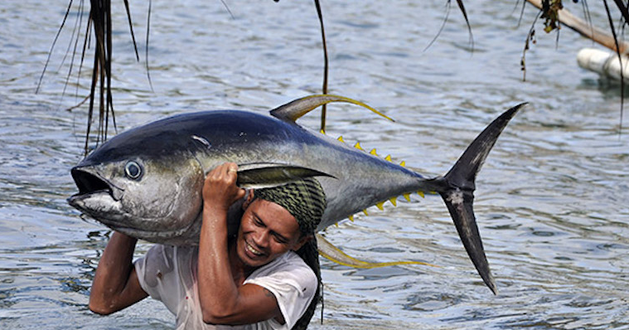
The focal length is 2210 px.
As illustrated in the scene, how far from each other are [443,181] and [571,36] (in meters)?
26.7

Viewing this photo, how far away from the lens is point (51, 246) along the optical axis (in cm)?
1119

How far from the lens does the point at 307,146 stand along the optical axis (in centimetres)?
687

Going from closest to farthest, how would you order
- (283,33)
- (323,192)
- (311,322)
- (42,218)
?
(323,192) → (311,322) → (42,218) → (283,33)

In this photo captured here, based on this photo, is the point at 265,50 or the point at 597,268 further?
the point at 265,50

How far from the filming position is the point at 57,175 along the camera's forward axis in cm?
1418

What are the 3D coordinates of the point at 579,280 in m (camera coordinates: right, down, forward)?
(1.40, 0.61, 11.69)

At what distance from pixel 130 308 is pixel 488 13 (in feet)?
94.0

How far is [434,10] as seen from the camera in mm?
38069

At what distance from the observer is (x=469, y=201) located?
26.5 feet

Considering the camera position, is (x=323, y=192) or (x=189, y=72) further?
(x=189, y=72)

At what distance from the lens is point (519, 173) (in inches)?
667

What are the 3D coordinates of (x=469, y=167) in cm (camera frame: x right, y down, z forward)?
(56, 1, 804)

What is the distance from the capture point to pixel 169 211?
6286 millimetres

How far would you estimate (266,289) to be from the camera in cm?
685

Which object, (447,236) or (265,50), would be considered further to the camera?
(265,50)

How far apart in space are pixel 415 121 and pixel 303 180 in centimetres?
1420

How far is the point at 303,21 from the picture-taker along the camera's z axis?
33886 millimetres

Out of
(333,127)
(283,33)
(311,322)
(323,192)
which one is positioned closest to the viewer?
(323,192)

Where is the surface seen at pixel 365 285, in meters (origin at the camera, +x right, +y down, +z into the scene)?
(0.26, 0.61, 11.21)

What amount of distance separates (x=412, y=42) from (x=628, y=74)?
6808 millimetres

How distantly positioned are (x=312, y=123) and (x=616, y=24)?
1848cm

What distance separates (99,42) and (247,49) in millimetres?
18262
